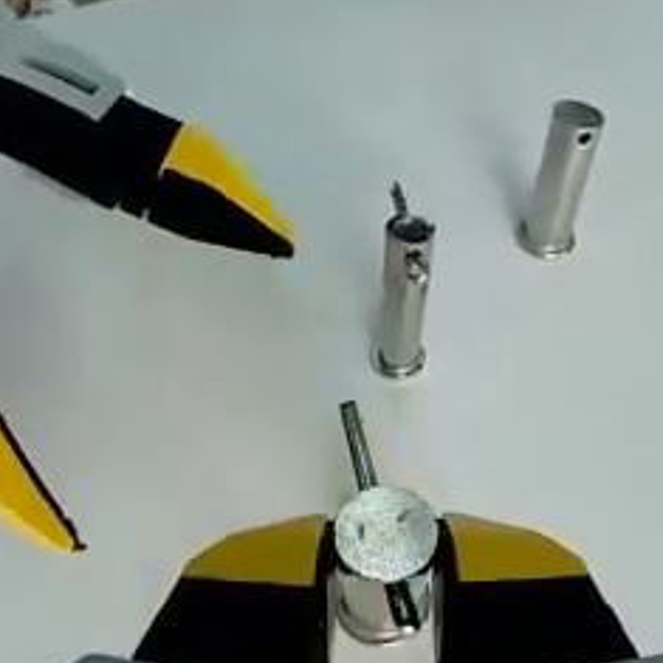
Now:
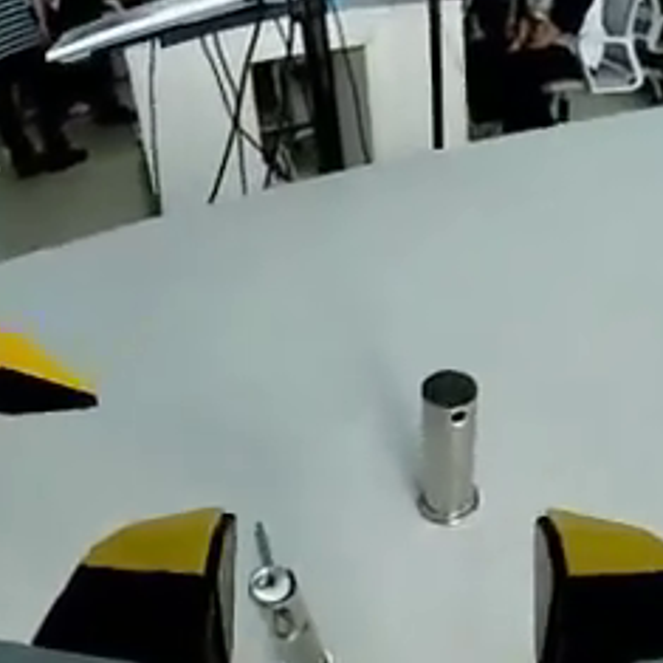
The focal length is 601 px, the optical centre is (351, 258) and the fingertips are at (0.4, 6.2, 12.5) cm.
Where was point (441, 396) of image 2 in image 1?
[570, 117]
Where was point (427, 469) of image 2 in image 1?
[533, 197]
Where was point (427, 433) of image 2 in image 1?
[546, 155]
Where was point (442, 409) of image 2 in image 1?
[570, 129]
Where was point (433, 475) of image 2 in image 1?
[538, 204]
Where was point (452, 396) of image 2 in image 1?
[581, 119]
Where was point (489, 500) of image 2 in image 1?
[580, 251]
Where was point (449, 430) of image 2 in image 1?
[571, 153]
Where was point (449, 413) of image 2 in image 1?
[577, 133]
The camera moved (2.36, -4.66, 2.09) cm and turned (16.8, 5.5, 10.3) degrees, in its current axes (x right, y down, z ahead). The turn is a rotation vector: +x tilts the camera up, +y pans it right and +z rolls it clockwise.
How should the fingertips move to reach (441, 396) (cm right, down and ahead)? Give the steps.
Match in image 1: (570, 117)
Lens distortion: too large to triangulate
Depth by eye ≈ 19.9 cm
Right of the camera = (x - centre x) × depth / focal length = (441 - 351) × 19.9 / 601 = 3.0 cm
Down from the camera = (y - centre y) × depth / focal length = (396 - 258) × 19.9 / 601 = 4.6 cm
From the fingertips = (right, down, depth) - fingertips = (3.0, 4.6, 19.9) - (0.4, 6.2, 12.5) = (2.6, -1.6, 7.4) cm
Is that point where the fingertips would close? no
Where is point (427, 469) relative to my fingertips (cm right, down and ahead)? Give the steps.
Match in image 1: (533, 197)
Lens distortion: too large to triangulate
Depth by eye ≈ 21.7 cm
Right of the camera ≈ 2.9 cm
Down from the camera ≈ 8.0 cm
From the fingertips = (right, down, depth) - fingertips = (2.9, 8.0, 21.7) - (0.4, 6.2, 12.5) = (2.5, 1.8, 9.2) cm
Is that point where the fingertips would close? no
